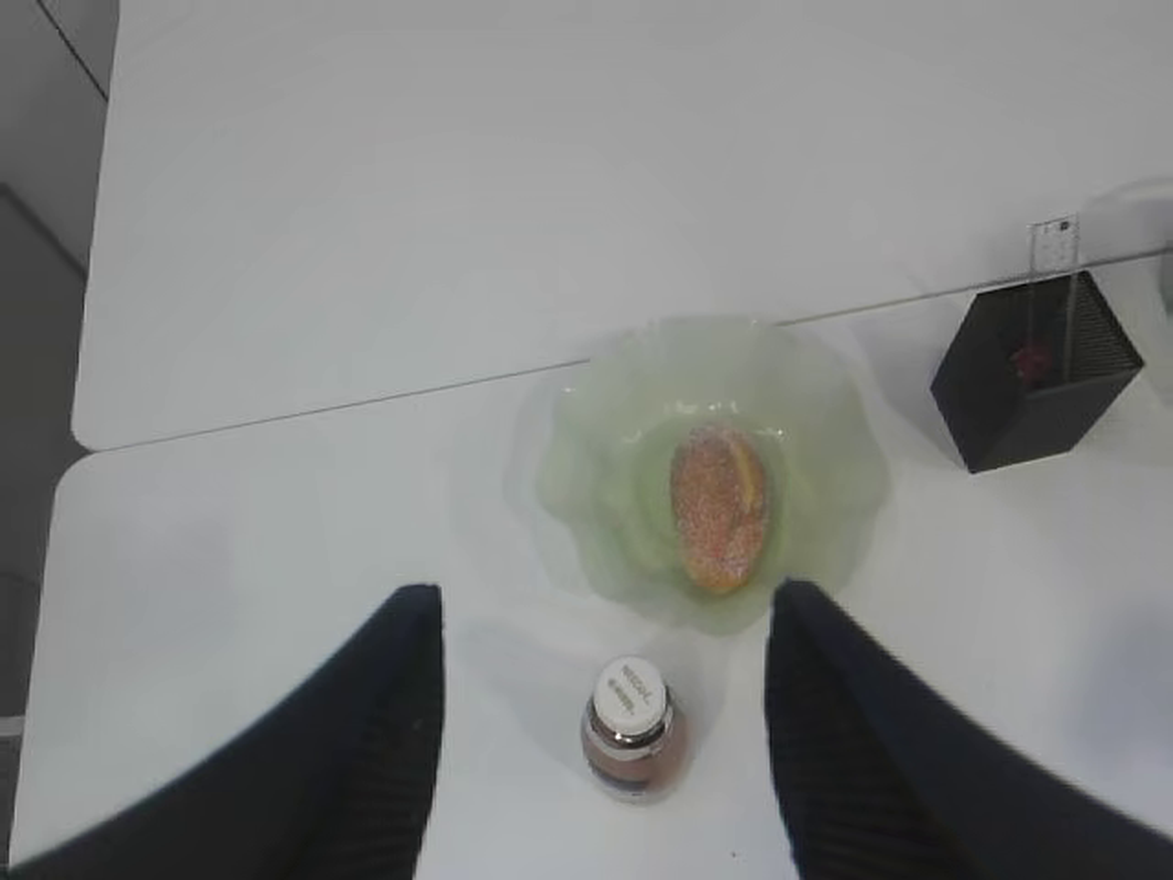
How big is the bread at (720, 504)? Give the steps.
Real size ~ 10.6 cm
Opposite edges: (713, 423), (728, 591)
Size in pixels = sqrt((728 - 713)**2 + (591 - 423)**2) = 169 px
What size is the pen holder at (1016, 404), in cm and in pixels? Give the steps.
Real size ~ 12.1 cm
Opposite edges: (943, 413), (1118, 325)
Size in pixels = sqrt((1118 - 943)**2 + (413 - 325)**2) = 196 px
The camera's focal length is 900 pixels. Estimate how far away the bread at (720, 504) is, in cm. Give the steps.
Distance = focal length * real size / size in pixels = 900 * 10.6 / 169 = 56.4 cm
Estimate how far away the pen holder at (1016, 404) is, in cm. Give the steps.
Distance = focal length * real size / size in pixels = 900 * 12.1 / 196 = 55.6 cm
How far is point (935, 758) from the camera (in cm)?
7.8
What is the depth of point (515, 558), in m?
0.602
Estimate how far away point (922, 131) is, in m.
0.765
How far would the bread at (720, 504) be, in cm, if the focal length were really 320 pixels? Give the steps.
Distance = focal length * real size / size in pixels = 320 * 10.6 / 169 = 20.1 cm
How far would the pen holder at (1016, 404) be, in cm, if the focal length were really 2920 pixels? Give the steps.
Distance = focal length * real size / size in pixels = 2920 * 12.1 / 196 = 180.3 cm
